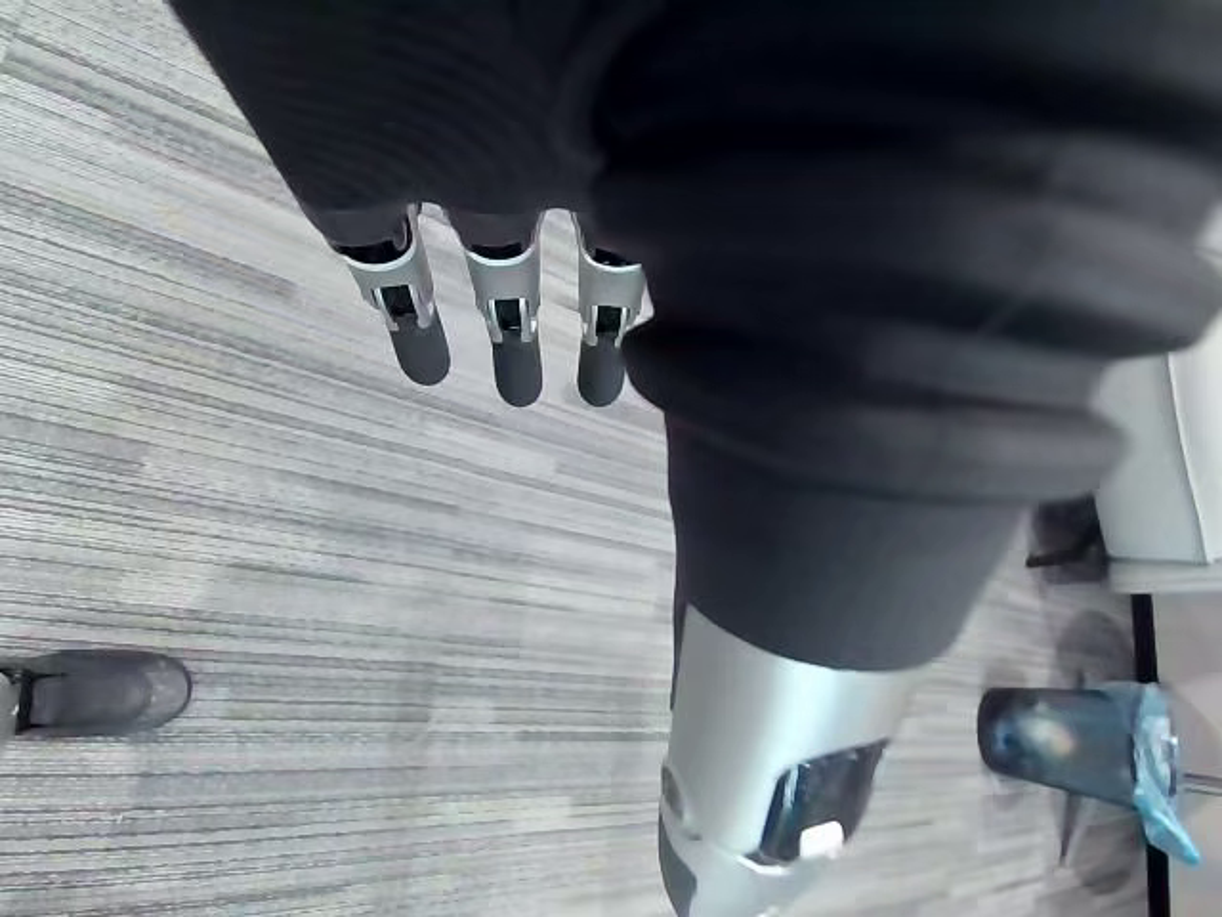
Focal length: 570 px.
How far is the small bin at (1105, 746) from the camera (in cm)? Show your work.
True size ≈ 23.7 cm
Endpoints: (1082, 795), (1136, 683)
Apparent size = √((1136 − 1082)² + (795 − 683)²) = 124 px
Distance = focal length × true size ÷ apparent size = 570 × 23.7 ÷ 124 = 108.9 cm
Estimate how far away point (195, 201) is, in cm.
51.8
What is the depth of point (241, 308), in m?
0.526
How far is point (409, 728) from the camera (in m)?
0.559
